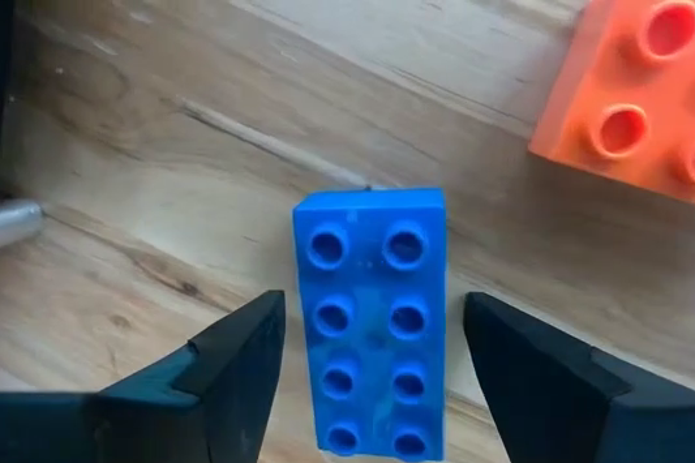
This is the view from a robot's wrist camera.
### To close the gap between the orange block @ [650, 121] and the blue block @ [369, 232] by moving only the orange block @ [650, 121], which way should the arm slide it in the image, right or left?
left

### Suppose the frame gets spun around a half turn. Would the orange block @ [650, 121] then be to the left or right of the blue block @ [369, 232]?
left

